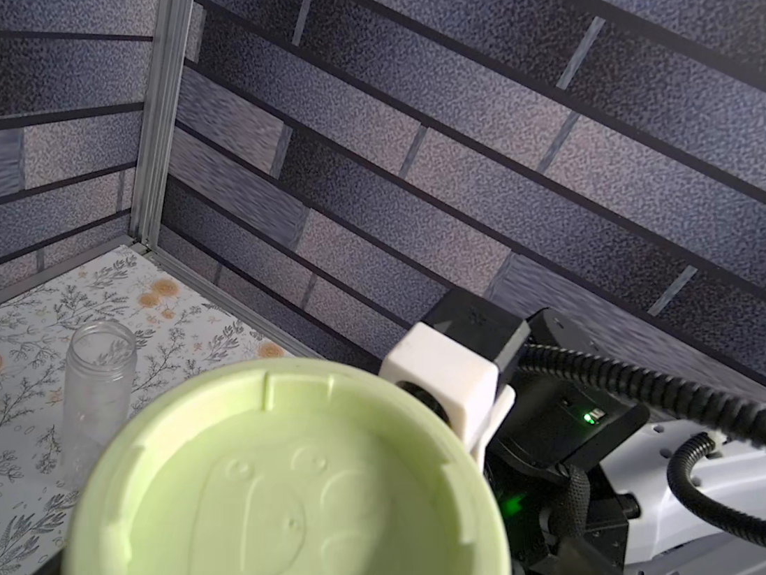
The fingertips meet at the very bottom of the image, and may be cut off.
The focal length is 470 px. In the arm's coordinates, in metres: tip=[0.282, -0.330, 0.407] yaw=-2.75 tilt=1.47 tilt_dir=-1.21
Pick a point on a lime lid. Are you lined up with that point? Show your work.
Lime lid: at (294, 547)
Where the gripper would land, going straight down: (317, 560)
Offset right in the picture ≈ -0.008 m
Offset up in the picture ≈ -0.006 m (measured parallel to the ground, though from here the point appears above the landing spot)
Picture right, in the arm's axes = (cos(yaw), sin(yaw)) = (cos(-2.75), sin(-2.75)) = (-0.924, -0.382)
Picture up, in the arm's axes = (-sin(yaw), cos(yaw)) = (0.382, -0.924)
Move = offset right × picture right + offset up × picture up = -0.008 × (-0.924, -0.382) + (-0.006) × (0.382, -0.924) = (0.005, 0.009) m
Target = tip + move = (0.282, -0.330) + (0.005, 0.009) = (0.287, -0.321) m
Distance to move = √(0.005² + 0.009²) = 0.010 m
Lined up (within 0.02 m)? 0.010 < 0.02, so yes
